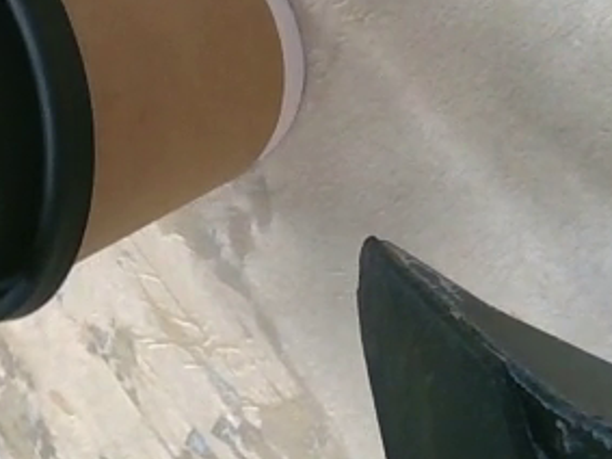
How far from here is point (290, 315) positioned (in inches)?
9.54

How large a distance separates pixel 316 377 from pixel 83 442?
0.405 feet

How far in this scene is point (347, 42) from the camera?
0.208 metres

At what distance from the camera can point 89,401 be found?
0.312m

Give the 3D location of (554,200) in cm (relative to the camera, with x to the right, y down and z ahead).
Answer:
(5.2, -0.7, 19.0)

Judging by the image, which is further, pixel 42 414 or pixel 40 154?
pixel 42 414

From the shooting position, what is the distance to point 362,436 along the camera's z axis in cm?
23.9

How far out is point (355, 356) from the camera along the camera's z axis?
9.18 inches

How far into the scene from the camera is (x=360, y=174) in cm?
21.6

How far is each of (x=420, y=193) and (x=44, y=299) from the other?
96 millimetres

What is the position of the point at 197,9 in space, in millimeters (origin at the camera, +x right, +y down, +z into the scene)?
(-23, -47, 178)

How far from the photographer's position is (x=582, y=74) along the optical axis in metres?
0.179

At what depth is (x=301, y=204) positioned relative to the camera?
23.0 centimetres

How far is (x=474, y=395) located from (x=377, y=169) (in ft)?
0.401

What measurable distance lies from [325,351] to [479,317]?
0.131 meters

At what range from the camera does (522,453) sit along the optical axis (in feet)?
0.275

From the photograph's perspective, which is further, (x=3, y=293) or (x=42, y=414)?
(x=42, y=414)

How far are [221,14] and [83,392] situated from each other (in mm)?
179

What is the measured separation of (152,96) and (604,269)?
10.0cm

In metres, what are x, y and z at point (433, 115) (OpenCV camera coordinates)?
(0.029, -0.026, 0.200)
